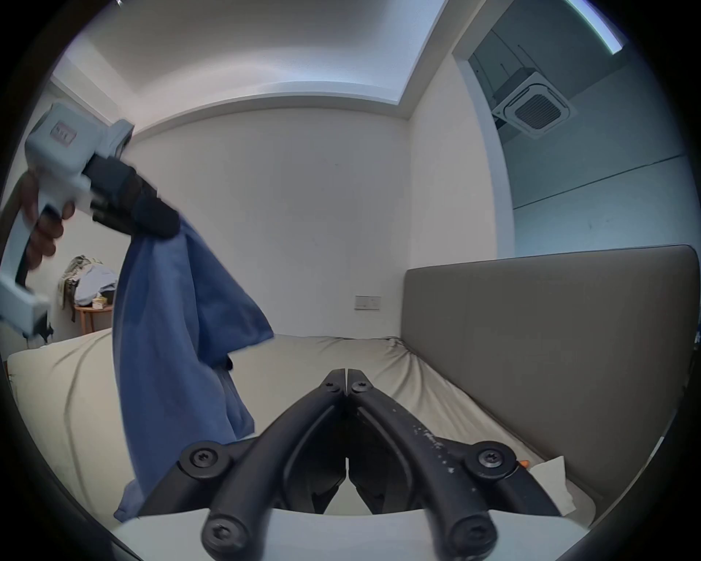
[INFO] camera depth of the spot at pixel x=328, y=104: 1.33 meters.
[INFO] the spot at pixel x=372, y=326 distance from viewpoint: 1.43 meters.
[INFO] lens-to-spot at pixel x=491, y=133 distance: 0.63 meters.
[INFO] camera depth of the spot at pixel x=227, y=162: 1.30 meters.
[INFO] straight-line distance the spot at pixel x=330, y=272 to the spot at pixel x=259, y=222: 0.62 meters.
[INFO] camera-to-spot at pixel x=341, y=240 distance: 1.40 meters.
[INFO] the spot at pixel x=330, y=272 range from camera: 1.40 meters.
[INFO] the spot at pixel x=259, y=222 distance from viewpoint: 1.34 meters.
